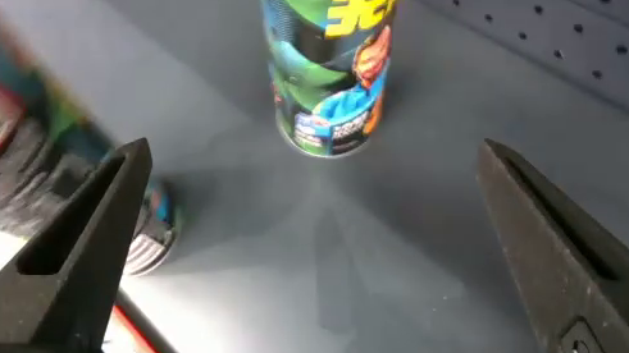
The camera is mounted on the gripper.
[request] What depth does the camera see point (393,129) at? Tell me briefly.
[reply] The estimated depth of point (393,129) from the camera is 27.7 cm.
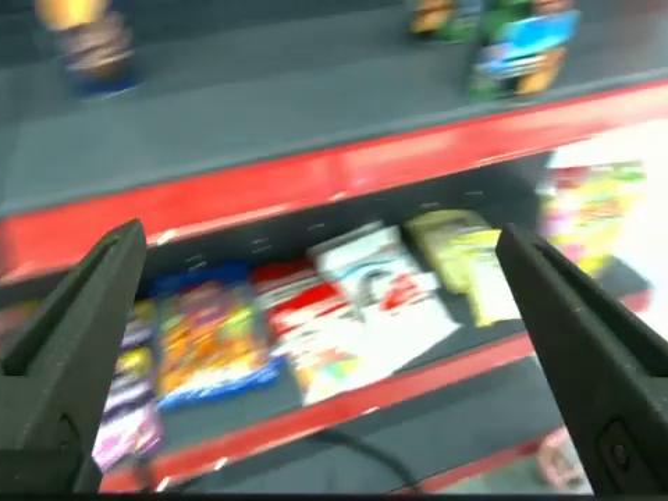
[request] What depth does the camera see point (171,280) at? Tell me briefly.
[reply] The estimated depth of point (171,280) from the camera is 73.6 cm.
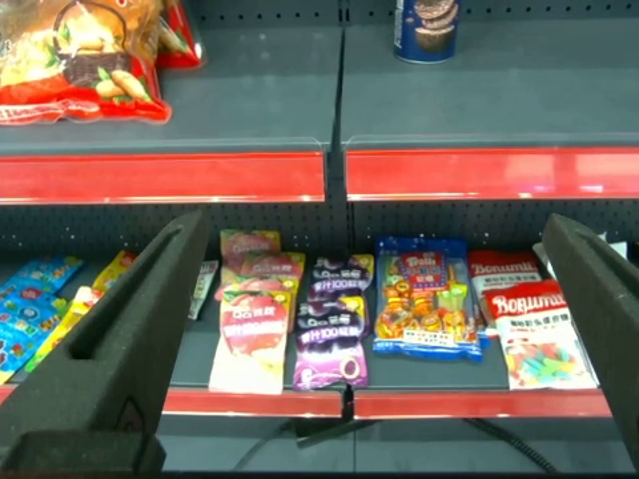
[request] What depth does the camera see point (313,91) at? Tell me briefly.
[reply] The estimated depth of point (313,91) from the camera is 42.8 cm.
